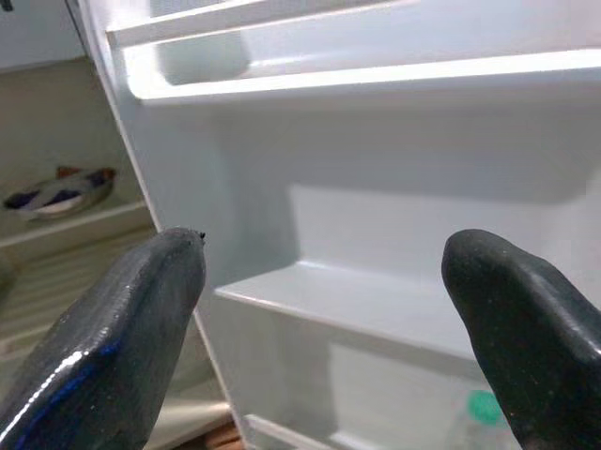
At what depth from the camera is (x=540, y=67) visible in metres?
0.203

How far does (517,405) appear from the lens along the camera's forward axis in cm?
7.3

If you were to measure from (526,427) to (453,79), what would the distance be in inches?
7.78

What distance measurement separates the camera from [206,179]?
1.298ft

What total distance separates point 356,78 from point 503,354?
207 mm

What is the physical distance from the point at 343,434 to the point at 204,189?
408 mm

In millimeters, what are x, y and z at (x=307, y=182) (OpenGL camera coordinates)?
(6, 44, -385)

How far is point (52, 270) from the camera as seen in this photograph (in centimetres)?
80.5

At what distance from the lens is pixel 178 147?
35.9 centimetres

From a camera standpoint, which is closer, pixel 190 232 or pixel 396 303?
pixel 190 232

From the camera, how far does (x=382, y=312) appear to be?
35.1 cm

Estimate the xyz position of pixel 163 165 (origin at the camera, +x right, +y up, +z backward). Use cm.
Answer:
(-12.8, 5.7, -35.4)

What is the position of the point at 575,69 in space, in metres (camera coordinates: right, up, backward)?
(0.146, 0.084, -0.201)

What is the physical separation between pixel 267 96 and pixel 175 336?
9.09 inches

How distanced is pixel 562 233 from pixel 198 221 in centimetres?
32.7

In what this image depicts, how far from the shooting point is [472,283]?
87 mm

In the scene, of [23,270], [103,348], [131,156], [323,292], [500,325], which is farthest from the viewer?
[23,270]

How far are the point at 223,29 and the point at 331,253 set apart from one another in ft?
0.785

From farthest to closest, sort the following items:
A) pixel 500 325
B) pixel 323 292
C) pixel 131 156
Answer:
pixel 323 292, pixel 131 156, pixel 500 325

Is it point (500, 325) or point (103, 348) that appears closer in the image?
point (103, 348)

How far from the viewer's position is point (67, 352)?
0.056 meters

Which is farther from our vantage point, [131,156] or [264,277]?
[264,277]

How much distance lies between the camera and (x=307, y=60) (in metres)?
0.316
